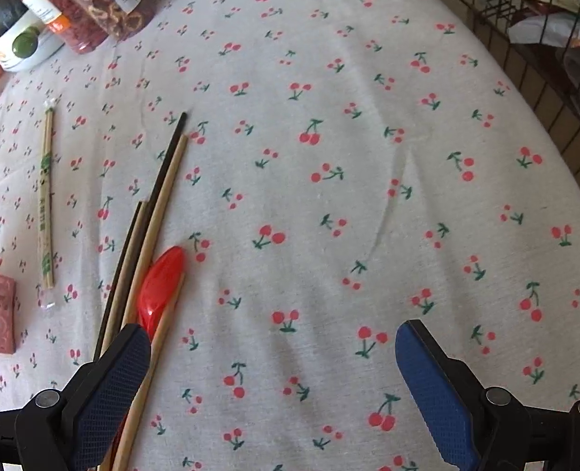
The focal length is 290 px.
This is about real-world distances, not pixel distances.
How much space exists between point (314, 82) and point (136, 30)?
204 mm

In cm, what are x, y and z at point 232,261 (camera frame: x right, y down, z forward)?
(-3.1, 1.4, 18.5)

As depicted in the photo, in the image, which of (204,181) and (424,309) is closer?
(424,309)

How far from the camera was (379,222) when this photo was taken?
0.558 feet

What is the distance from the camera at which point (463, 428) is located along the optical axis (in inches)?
2.54

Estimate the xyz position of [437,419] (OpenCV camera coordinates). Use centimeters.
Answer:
(4.0, 4.9, 7.9)

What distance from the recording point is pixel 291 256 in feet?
0.583

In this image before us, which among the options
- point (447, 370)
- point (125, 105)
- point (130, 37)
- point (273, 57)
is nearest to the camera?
point (447, 370)

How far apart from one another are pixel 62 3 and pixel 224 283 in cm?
31.1

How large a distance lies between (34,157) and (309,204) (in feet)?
0.903

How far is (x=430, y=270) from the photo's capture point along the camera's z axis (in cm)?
15.6

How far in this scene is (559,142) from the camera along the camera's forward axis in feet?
0.981

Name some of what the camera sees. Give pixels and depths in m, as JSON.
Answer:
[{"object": "red spoon", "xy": [161, 280], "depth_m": 0.183}]

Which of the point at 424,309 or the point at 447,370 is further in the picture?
the point at 424,309

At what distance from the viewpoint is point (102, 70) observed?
0.271 metres

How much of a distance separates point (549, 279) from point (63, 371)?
0.298 meters

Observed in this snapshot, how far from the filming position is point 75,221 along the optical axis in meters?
0.227

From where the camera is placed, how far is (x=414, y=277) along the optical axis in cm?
15.7
